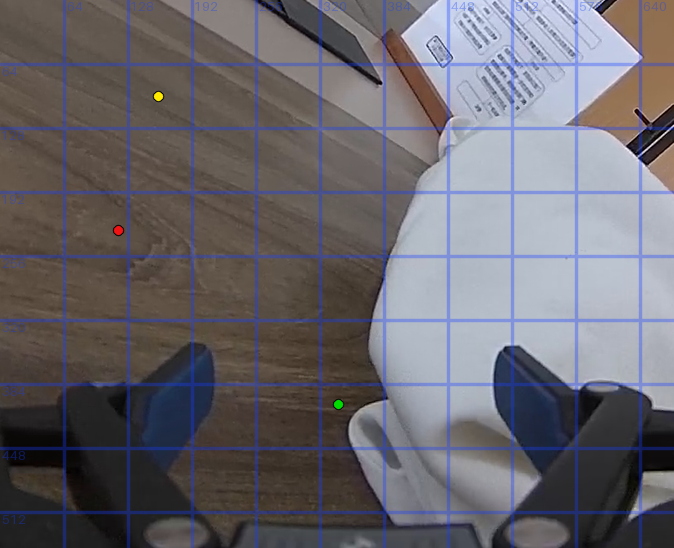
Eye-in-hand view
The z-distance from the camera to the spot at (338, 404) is 23.2cm.
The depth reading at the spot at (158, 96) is 26.9cm.
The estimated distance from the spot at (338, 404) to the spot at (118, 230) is 10.2cm.
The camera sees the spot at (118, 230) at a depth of 20.0cm.
